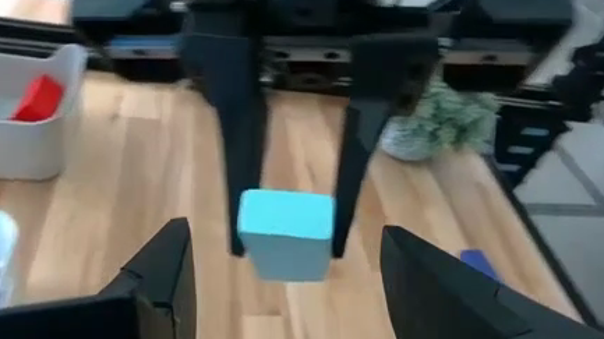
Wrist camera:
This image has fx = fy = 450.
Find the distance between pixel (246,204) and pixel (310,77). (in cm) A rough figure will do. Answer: 8
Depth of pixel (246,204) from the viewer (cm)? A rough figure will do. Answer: 14
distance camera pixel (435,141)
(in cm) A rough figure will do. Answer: 54
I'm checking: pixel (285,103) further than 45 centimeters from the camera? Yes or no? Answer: yes
